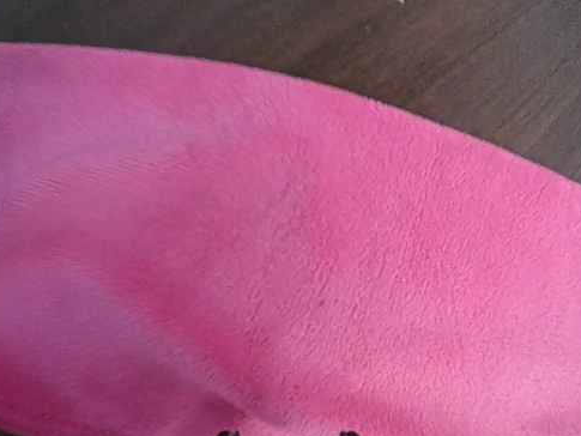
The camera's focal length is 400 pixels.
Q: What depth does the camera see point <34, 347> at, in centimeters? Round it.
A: About 12 centimeters from the camera.
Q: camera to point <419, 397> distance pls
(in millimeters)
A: Roughly 131 millimeters.
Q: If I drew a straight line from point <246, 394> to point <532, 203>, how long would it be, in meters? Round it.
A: Approximately 0.14 meters.
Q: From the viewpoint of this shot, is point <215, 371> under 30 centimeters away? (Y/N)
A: Y
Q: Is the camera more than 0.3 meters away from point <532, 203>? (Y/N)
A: N
